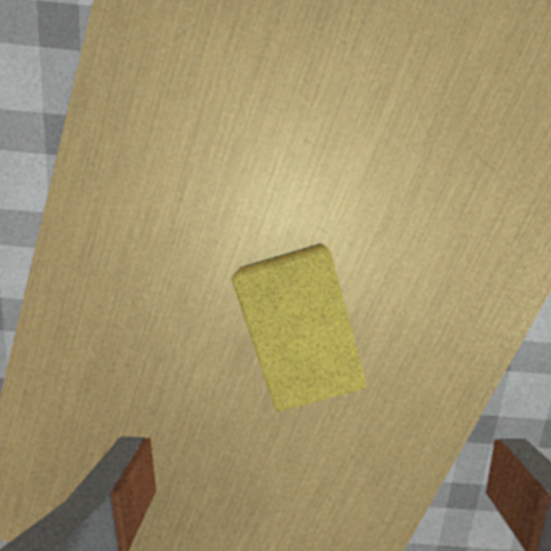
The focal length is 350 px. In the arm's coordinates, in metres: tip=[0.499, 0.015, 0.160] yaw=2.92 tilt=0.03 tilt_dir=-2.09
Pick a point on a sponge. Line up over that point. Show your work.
Sponge: at (299, 327)
Going straight down, the gripper lands at: (304, 345)
Offset right in the image: about -0.003 m
Offset up in the image: about 0.011 m
Image right, in the arm's axes = (cos(yaw), sin(yaw)) = (cos(2.92), sin(2.92)) = (-0.976, 0.220)
Image up, in the arm's axes = (-sin(yaw), cos(yaw)) = (-0.220, -0.976)
Move = offset right * image right + offset up * image up = -0.003 * (-0.976, 0.220) + 0.011 * (-0.220, -0.976) = (0.001, -0.011) m
Target = tip + move = (0.499, 0.015) + (0.001, -0.011) = (0.500, 0.004) m
Length of the move = sqrt(0.001^2 + (-0.011)^2) = 0.011 m
Lined up already (within 0.02 m)? 0.011 < 0.02, so yes
